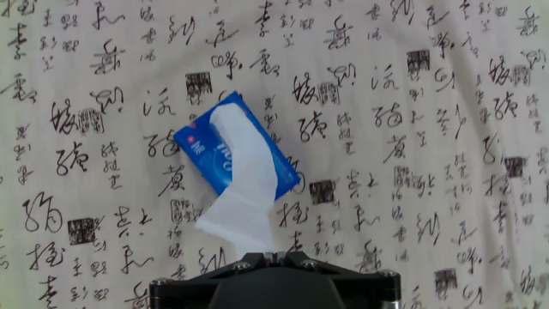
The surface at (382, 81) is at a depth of 538 millimeters.
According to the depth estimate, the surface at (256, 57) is 512 millimeters from the camera.
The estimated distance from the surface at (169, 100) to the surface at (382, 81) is 288 millimeters.
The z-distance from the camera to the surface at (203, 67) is 499 millimeters.
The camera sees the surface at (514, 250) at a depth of 547 millimeters.
